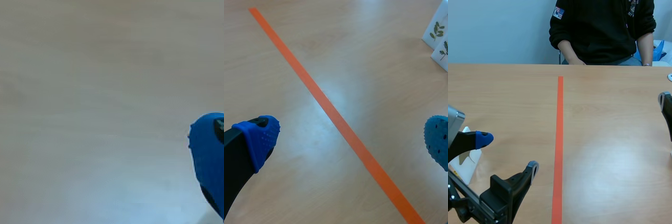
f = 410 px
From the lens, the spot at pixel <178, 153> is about 40.6 cm away.
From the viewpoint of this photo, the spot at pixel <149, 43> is 50.1 cm away.
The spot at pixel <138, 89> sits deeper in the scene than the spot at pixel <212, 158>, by 34.4 cm.
